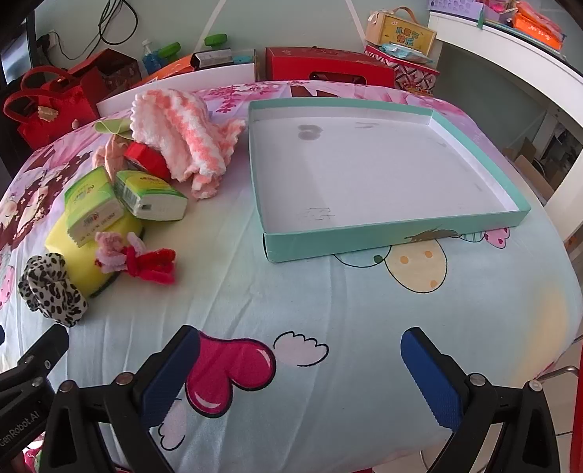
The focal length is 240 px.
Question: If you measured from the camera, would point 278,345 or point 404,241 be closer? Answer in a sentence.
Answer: Comparing point 278,345 and point 404,241, the smaller distance from the camera belongs to point 278,345.

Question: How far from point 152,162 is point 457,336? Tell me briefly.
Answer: The Euclidean distance from point 457,336 to point 152,162 measures 28.6 cm.

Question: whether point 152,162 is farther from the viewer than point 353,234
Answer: yes

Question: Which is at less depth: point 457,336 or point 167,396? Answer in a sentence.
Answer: Out of point 457,336 and point 167,396, closest to the camera is point 167,396.

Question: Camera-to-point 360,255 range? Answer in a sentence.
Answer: The distance from the camera to point 360,255 comes out to 17.0 cm.

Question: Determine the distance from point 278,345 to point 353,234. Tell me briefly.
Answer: distance from point 278,345 to point 353,234 is roughly 8.3 cm

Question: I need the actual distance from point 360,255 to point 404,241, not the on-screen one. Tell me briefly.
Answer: Point 360,255 and point 404,241 sit about 3.7 cm from each other.

